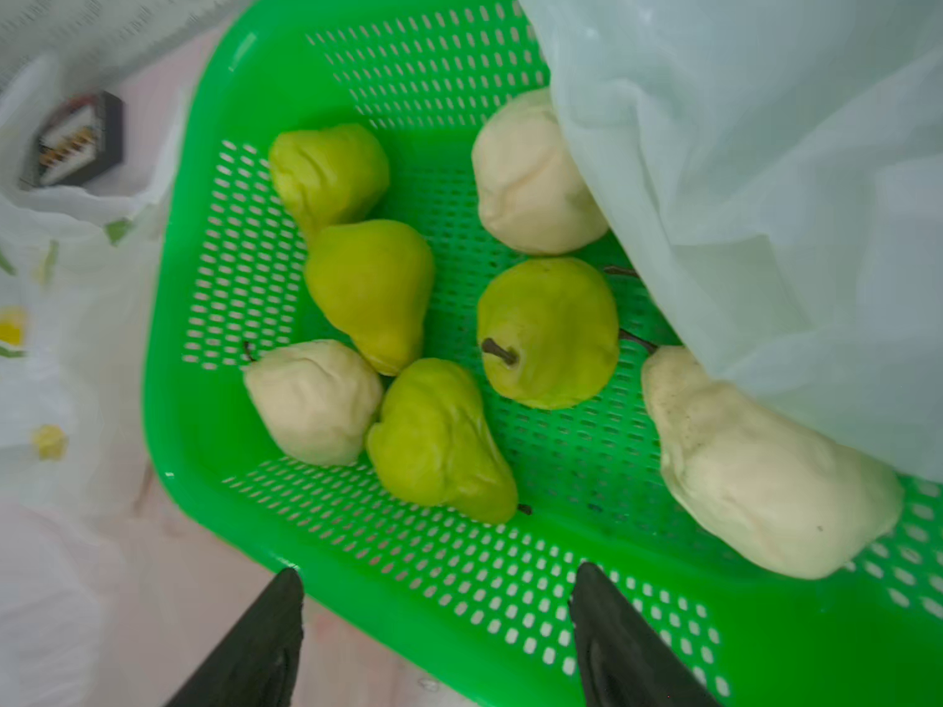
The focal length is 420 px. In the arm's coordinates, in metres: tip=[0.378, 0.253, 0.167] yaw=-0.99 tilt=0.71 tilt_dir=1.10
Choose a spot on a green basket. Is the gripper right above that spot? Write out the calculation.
Green basket: pixel (202, 400)
Going straight down, the gripper lands at: (540, 485)
Gap right in the picture ≈ -0.194 m
Gap up in the picture ≈ 0.044 m
Picture right, in the arm's axes = (cos(yaw), sin(yaw)) = (cos(-0.99), sin(-0.99)) = (0.549, -0.836)
Picture up, in the arm's axes = (-sin(yaw), cos(yaw)) = (0.836, 0.549)
Move = gap right × picture right + gap up × picture up = -0.194 × (0.549, -0.836) + 0.044 × (0.836, 0.549) = (-0.070, 0.186) m
Target = tip + move = (0.378, 0.253) + (-0.070, 0.186) = (0.308, 0.439) m
Length of the move = √((-0.070)² + 0.186²) = 0.199 m
Lined up (within 0.02 m)? 0.199 ≥ 0.02, so no
